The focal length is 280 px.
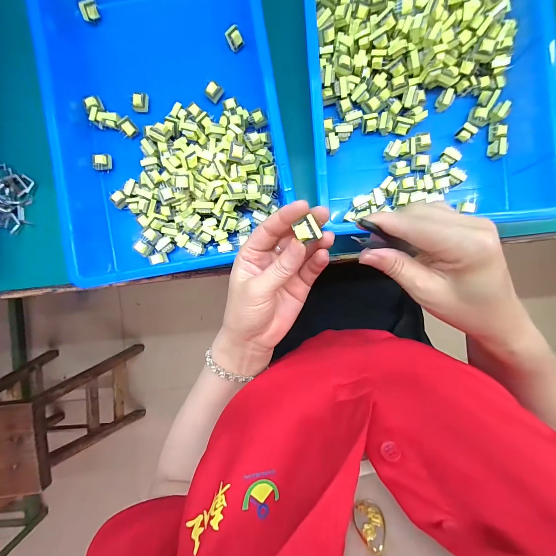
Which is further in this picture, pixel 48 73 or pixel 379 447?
pixel 48 73

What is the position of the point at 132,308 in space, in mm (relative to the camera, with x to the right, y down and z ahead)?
(-556, 118, 1079)

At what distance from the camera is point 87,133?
1.126 ft

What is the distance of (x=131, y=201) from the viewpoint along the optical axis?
33.4 cm

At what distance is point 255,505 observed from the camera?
0.170 m

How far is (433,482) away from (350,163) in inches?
12.46

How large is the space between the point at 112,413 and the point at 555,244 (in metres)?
1.602

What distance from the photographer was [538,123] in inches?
11.61

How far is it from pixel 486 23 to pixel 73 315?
1385mm

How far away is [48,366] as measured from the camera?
42.10 inches

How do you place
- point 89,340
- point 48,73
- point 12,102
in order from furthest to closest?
1. point 89,340
2. point 12,102
3. point 48,73

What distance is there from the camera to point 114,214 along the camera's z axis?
0.360 meters

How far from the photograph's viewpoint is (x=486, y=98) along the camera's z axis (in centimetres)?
32.3

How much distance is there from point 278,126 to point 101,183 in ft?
0.755

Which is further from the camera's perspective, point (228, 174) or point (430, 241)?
point (228, 174)

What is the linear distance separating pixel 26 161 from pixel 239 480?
1.731 ft

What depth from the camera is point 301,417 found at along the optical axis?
0.658 ft

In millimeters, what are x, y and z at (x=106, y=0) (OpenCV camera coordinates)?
(-209, -339, 345)

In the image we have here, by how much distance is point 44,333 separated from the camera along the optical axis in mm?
1079

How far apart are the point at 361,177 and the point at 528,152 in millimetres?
175

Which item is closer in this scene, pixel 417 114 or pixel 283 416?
pixel 283 416

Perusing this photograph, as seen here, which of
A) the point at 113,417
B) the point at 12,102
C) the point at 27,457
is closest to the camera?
the point at 12,102

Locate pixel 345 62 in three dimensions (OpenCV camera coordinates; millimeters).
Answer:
(76, -242, 318)
